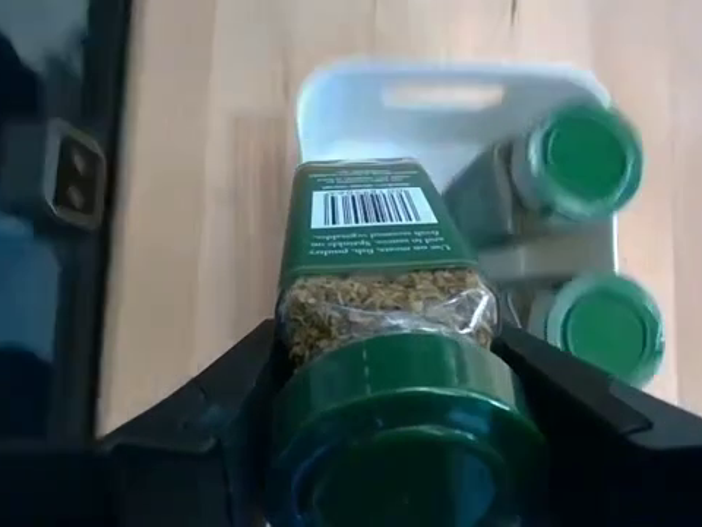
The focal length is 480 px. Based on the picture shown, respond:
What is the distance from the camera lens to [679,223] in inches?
11.38

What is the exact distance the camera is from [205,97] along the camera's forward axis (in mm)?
279

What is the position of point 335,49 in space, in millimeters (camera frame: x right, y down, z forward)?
(-9, -130, 287)

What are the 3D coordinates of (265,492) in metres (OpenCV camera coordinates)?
(-0.013, 0.035, 0.071)

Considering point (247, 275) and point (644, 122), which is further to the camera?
point (644, 122)

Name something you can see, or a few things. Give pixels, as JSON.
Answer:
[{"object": "green-lidded jar", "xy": [385, 330]}]

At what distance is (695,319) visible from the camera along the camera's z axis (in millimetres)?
284

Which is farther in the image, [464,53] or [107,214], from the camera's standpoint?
[464,53]

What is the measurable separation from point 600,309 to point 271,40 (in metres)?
0.235

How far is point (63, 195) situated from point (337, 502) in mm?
214

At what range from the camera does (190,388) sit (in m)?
0.070

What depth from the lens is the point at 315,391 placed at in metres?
0.069

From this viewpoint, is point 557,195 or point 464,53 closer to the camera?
point 557,195

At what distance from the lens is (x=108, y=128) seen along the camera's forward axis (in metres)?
0.268

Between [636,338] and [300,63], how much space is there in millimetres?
229

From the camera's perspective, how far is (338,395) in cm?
6.6

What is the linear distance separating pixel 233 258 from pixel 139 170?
7.6 centimetres

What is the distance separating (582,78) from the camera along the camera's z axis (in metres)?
0.205
